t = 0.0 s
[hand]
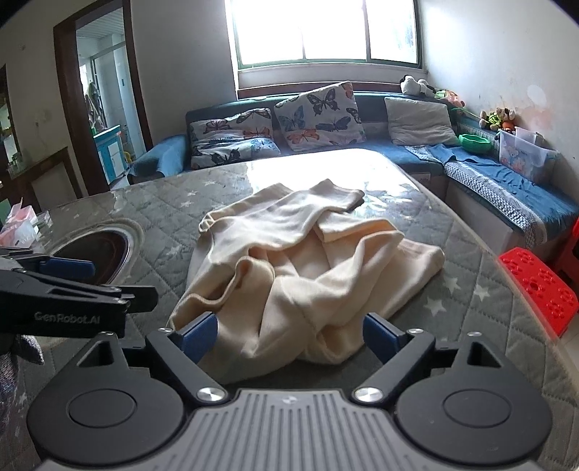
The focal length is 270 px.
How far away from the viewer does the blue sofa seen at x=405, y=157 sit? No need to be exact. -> About 1.5 m.
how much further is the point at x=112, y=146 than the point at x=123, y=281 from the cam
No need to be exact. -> About 2.4 m.
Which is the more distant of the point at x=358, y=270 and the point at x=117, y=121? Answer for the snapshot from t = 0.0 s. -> The point at x=117, y=121.
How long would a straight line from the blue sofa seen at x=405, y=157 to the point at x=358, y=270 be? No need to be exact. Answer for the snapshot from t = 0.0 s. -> About 1.6 m.
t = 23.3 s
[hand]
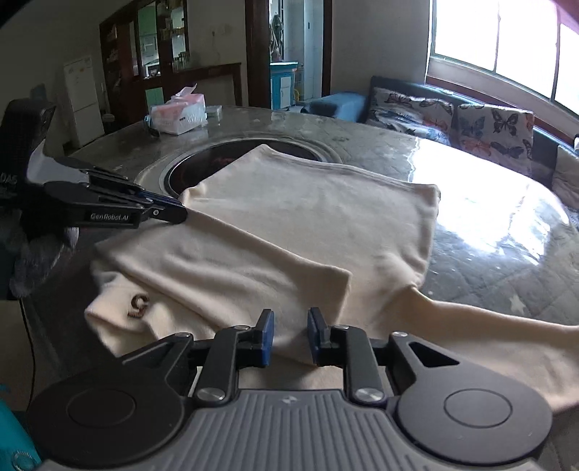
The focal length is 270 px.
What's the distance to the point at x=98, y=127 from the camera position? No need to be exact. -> About 3.1 m.
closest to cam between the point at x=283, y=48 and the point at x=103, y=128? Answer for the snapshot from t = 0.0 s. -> The point at x=283, y=48.
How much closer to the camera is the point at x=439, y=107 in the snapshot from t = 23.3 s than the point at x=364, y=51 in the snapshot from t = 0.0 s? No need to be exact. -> 0.8 m.
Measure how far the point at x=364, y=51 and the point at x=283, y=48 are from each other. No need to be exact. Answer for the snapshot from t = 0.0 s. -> About 0.9 m.
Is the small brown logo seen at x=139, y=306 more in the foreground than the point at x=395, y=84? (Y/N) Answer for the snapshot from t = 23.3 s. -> Y.
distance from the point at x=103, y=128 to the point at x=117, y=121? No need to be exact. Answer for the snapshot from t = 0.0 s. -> About 0.5 m.
